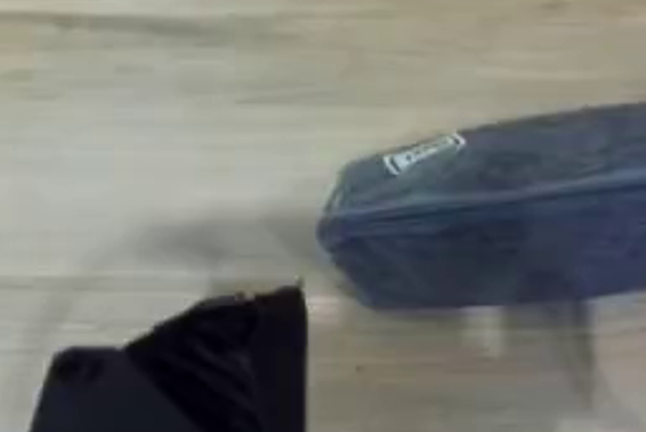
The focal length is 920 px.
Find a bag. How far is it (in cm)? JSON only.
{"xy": [614, 198], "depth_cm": 39.1}
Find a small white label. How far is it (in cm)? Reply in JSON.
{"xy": [452, 142], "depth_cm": 43.0}
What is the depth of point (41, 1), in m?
0.480
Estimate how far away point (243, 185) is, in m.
0.474
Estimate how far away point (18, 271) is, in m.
0.469
